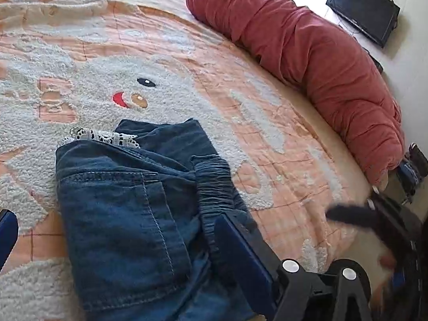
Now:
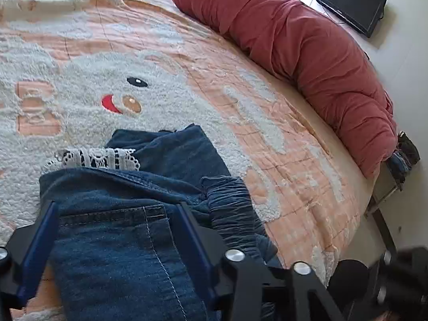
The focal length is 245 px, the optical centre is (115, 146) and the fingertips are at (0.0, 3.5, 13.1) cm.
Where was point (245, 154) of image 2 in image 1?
[242, 150]
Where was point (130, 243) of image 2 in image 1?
[128, 199]
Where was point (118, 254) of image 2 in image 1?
[118, 208]
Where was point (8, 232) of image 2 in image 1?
[24, 195]
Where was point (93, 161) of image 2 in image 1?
[101, 139]
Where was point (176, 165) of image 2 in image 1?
[172, 152]
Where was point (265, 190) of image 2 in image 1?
[258, 182]
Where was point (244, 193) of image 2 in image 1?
[225, 166]
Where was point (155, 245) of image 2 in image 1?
[150, 202]
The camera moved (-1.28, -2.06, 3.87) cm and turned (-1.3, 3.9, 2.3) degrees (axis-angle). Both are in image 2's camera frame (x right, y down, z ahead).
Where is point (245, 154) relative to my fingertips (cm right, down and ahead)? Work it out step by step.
Match in image 1: (242, 150)
Lens distortion: significant, but it mostly cancels in the depth
Corrected for the turn = (242, 150) rotated by (1.3, -3.9, -2.3) degrees = (221, 140)
Disparity in x = 221 − 245 = -24 px
Pixels from centre = 221 − 115 = 106 px
Depth = (focal length × move right − pixels from centre × move ahead) ÷ disparity = (245 × (-1.28) − 106 × 3.87) ÷ (-24) = (-313.6 − 410.22) ÷ (-24) = -723.82 ÷ (-24) = 30.2 cm
Right of the camera ≈ 17.8 cm
Down from the camera ≈ 1.2 cm
From the fingertips = (right, down, depth) − fingertips = (17.8, 1.2, 30.2) − (0.0, 3.5, 13.1) = (17.8, -2.3, 17.1) cm
Between the fingers? no
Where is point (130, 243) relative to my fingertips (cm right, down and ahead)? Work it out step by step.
Match in image 1: (128, 199)
Lens distortion: too large to triangulate
Depth ≈ 14.3 cm
Right of the camera ≈ 0.9 cm
Down from the camera ≈ 6.0 cm
From the fingertips = (right, down, depth) − fingertips = (0.9, 6.0, 14.3) − (0.0, 3.5, 13.1) = (0.9, 2.5, 1.2) cm
Between the fingers? no
